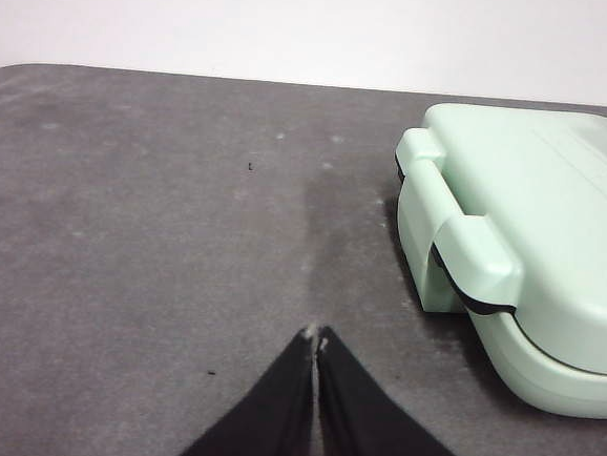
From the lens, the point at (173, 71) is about 67.1 cm away.
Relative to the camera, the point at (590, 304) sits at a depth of 19.2 cm.
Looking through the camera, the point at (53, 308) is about 28.3 cm away.
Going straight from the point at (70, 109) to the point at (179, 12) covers 20.2 cm.
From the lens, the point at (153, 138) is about 49.1 cm away.
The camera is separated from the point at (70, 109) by 53.4 cm.
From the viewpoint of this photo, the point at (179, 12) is 62.9 cm away.
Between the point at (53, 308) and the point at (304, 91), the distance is 46.4 cm.
